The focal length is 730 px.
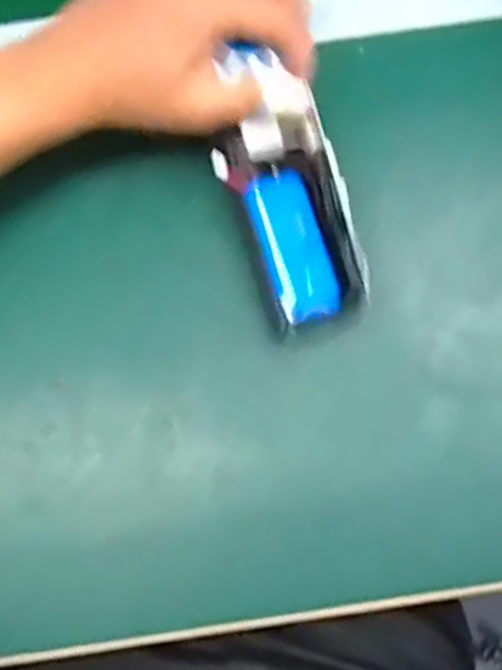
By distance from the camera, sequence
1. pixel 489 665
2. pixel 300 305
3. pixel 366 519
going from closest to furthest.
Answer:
1. pixel 300 305
2. pixel 366 519
3. pixel 489 665

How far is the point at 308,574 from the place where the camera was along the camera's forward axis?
40.7 centimetres

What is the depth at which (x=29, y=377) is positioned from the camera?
0.414 meters

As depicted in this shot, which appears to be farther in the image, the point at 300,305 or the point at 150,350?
the point at 150,350

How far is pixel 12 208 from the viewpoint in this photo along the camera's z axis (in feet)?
1.258

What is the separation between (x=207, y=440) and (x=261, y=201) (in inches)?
5.66

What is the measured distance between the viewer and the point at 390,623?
485mm

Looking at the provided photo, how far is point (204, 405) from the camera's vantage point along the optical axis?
16.57 inches

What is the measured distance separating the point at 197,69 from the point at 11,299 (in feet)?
0.535

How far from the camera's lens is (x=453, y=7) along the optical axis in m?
0.408

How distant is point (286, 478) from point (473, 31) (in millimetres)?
272

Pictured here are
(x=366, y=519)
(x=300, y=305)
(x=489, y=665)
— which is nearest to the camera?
(x=300, y=305)

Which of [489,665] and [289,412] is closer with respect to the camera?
[289,412]

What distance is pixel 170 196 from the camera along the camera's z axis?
0.385 meters

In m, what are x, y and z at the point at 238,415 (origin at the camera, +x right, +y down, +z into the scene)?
(-0.007, 0.044, 0.420)

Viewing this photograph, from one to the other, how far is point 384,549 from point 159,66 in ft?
0.885

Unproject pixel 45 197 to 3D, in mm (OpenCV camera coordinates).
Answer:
(-108, -73, 383)

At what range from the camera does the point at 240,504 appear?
42.1 centimetres

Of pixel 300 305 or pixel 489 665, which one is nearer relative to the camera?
pixel 300 305

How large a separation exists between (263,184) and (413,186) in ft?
0.282

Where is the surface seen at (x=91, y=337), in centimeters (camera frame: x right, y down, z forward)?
(-8.9, 0.0, 41.5)

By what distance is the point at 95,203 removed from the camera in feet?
1.264

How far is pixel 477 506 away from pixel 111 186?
0.252m
